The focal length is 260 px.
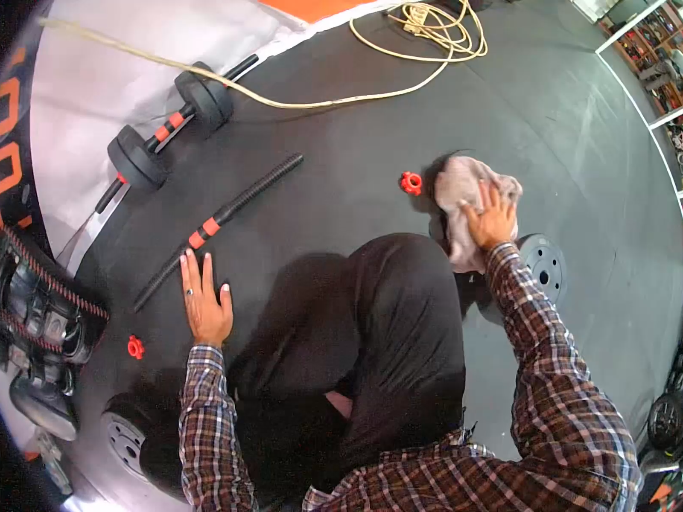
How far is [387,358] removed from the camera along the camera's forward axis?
0.315m

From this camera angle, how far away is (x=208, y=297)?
0.447m

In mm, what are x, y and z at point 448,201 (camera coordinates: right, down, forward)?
(211, -109, 483)

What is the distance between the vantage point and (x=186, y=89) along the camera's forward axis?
39.3 cm

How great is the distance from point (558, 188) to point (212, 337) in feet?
3.350

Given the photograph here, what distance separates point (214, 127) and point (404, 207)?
47.9 cm

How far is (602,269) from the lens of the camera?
1.835ft

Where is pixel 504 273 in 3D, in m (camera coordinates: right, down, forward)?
(0.287, 0.033, 0.401)

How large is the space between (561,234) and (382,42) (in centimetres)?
79.4

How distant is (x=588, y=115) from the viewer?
2.316 ft

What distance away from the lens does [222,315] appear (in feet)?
1.485

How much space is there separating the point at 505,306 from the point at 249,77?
0.810m

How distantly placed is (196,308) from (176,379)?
22.3cm

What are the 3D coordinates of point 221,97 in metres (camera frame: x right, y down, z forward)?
(-0.248, -0.307, 0.412)

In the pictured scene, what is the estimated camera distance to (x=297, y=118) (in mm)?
526

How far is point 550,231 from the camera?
57.2 cm

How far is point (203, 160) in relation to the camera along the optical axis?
0.520 metres
